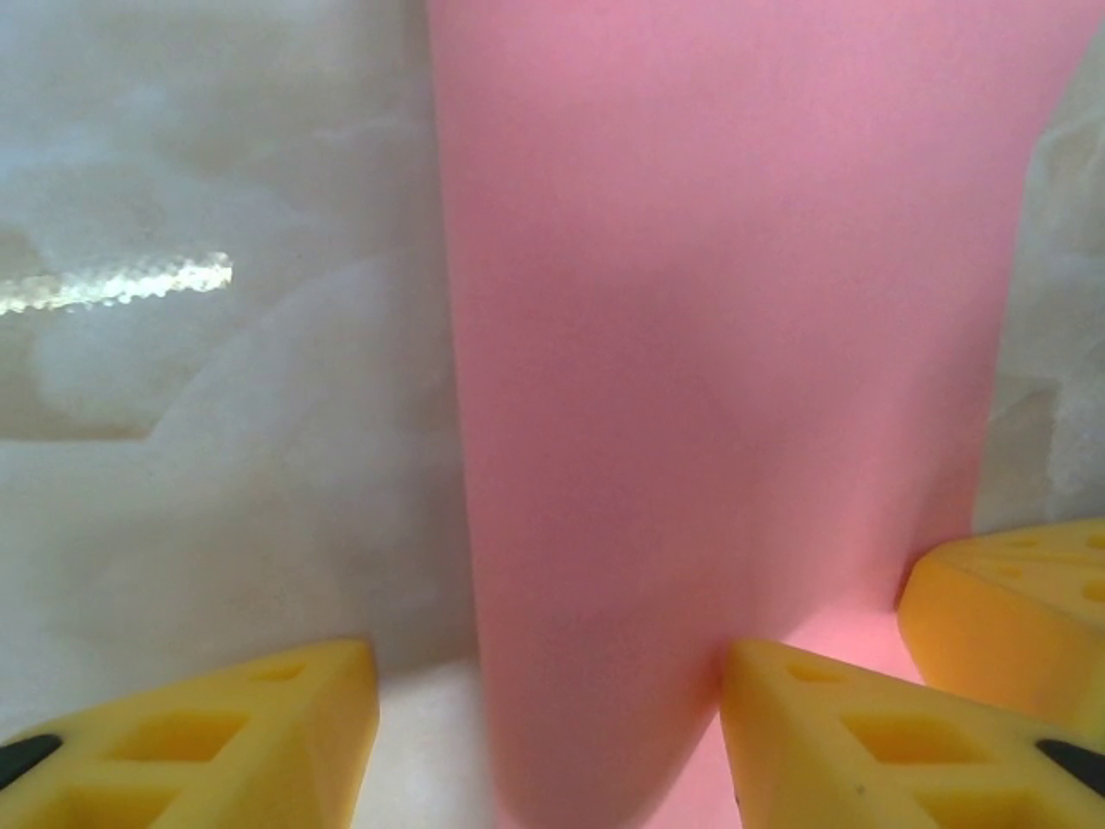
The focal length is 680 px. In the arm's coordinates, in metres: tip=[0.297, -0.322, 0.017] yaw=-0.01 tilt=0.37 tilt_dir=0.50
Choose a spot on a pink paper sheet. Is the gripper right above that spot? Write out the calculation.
Pink paper sheet: at (731, 215)
Where the gripper would land: (543, 661)
Offset right in the image ≈ 0.022 m
Offset up in the image ≈ 0.060 m
Image right, in the arm's axes = (cos(yaw), sin(yaw)) = (cos(-0.01), sin(-0.01)) = (1.000, -0.010)
Image up, in the arm's axes = (-sin(yaw), cos(yaw)) = (0.010, 1.000)
Move = offset right * image right + offset up * image up = 0.022 * (1.000, -0.010) + 0.060 * (0.010, 1.000) = (0.023, 0.060) m
Goal = tip + move = (0.297, -0.322) + (0.023, 0.060) = (0.320, -0.262) m
Distance to move = sqrt(0.023^2 + 0.060^2) = 0.064 m
Lined up (within 0.02 m)? 0.064 >= 0.02, so no
